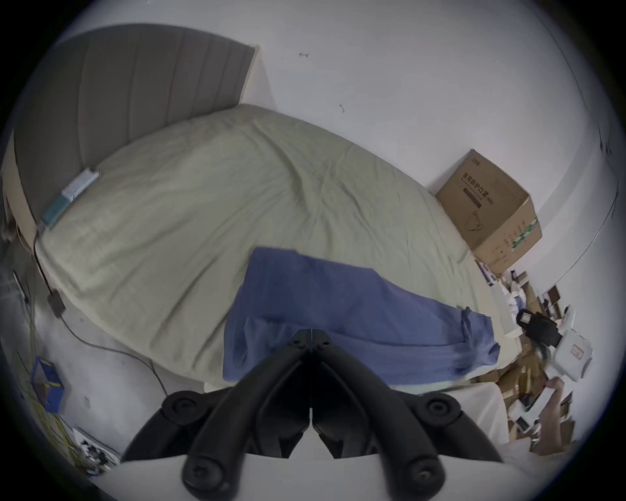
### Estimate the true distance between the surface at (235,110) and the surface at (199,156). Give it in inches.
My estimate is 22.6 in.

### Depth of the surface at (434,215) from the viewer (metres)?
I'd say 0.775 m.

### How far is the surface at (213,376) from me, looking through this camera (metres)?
Roughly 0.133 m from the viewpoint.

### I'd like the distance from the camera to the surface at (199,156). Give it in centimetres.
That's 32.7 cm.

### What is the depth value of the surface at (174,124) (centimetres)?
Depth: 39.4 cm.

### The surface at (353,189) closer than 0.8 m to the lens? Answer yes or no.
Yes

